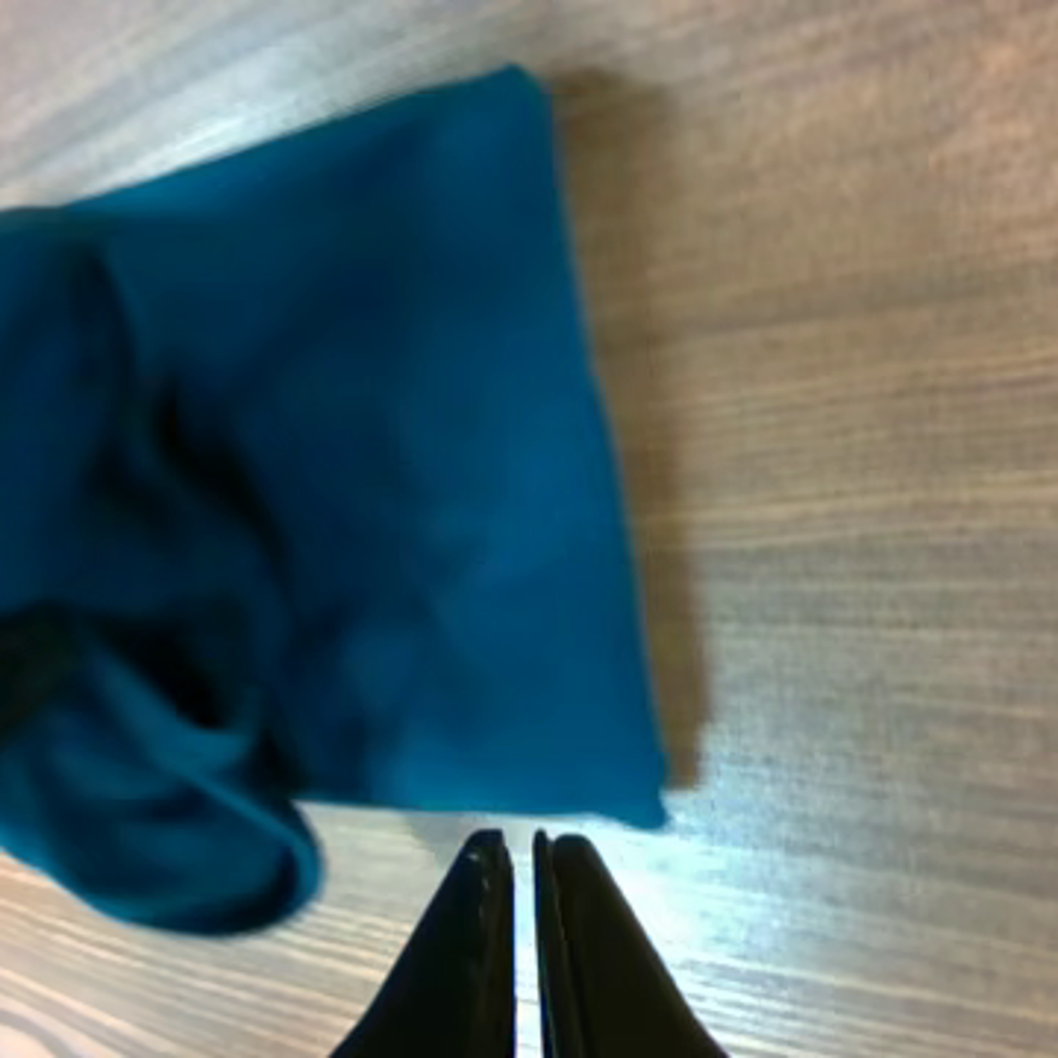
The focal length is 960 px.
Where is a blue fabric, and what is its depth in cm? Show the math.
Position in the image: (189, 407)
Opposite edges: (138, 186), (138, 918)
Span in pixels = 918 − 186 = 732 px
True span ≈ 21.0 cm
Distance from the camera = focal length × true span ÷ span in pixels = 960 × 21.0 ÷ 732 = 27.5 cm
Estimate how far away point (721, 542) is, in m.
0.234
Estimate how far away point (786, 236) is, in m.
0.209
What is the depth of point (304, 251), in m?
0.239
